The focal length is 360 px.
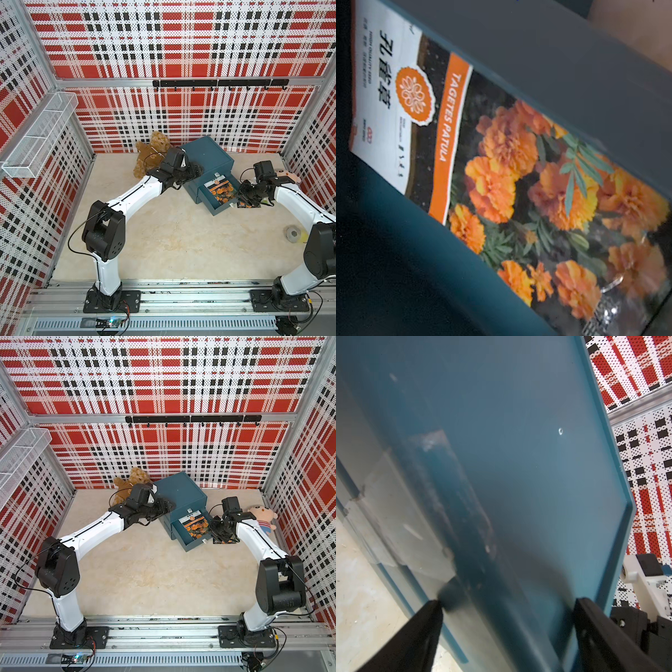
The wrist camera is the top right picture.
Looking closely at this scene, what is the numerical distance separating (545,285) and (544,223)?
0.029 metres

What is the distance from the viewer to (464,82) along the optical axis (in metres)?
0.140

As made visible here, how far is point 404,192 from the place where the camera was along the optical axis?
0.672ft

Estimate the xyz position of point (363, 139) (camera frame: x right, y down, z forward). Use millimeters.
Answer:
(-66, -14, 212)

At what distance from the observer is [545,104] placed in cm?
7.3

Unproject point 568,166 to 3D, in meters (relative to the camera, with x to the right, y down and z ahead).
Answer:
(0.023, 0.000, 0.123)

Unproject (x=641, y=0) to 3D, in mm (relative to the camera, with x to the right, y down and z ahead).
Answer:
(71, -81, 175)

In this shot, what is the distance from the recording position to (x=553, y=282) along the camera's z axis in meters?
0.151

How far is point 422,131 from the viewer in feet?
0.565

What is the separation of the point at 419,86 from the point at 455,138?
0.077ft

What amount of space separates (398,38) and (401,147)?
50 millimetres

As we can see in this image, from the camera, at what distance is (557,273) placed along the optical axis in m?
0.148

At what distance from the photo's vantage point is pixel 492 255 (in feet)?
0.572

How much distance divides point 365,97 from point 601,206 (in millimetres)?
126

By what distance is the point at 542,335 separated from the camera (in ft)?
0.678

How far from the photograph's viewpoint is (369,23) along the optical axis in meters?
0.165
